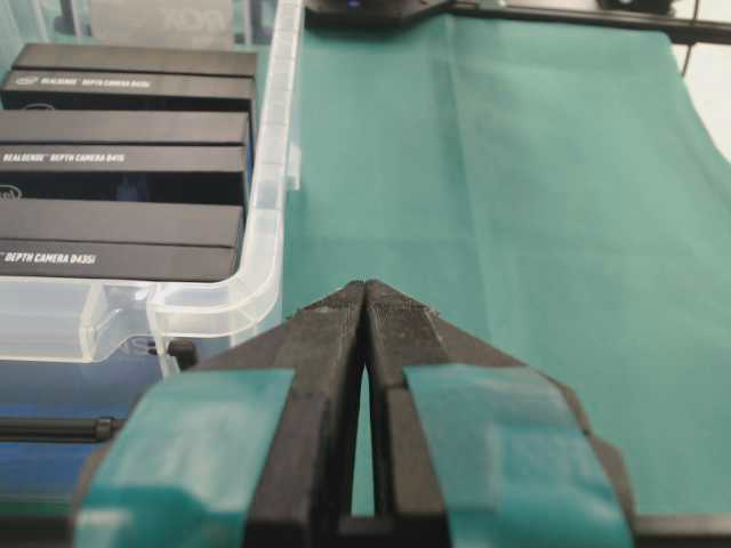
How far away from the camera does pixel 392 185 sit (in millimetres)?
565

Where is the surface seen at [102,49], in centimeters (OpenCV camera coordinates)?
(-15.4, -13.4, 44.4)

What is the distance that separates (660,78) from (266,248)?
595mm

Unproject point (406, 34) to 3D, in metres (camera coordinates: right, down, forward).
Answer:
(0.054, -0.242, 0.750)

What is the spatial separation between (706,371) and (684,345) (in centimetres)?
2.2

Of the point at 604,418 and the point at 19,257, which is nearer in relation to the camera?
the point at 19,257

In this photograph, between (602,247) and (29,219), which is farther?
(602,247)

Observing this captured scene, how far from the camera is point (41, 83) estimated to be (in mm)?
412

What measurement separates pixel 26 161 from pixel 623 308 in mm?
374

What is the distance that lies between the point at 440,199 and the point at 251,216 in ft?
0.968

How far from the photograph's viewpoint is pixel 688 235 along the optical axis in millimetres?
547

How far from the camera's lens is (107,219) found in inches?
13.35

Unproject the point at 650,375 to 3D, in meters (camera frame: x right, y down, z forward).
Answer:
(0.183, 0.065, 0.446)

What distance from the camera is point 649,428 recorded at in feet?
1.368

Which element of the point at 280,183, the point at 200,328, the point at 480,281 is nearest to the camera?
the point at 200,328

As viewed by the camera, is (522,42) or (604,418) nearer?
(604,418)

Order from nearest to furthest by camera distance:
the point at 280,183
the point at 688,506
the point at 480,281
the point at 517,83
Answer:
the point at 280,183, the point at 688,506, the point at 480,281, the point at 517,83

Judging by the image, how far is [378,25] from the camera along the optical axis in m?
0.749

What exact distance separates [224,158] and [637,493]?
0.925ft

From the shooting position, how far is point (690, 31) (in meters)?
0.814

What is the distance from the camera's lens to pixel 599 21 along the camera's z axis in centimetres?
80.6

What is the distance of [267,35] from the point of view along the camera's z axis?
490 millimetres

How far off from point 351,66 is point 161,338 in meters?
0.498
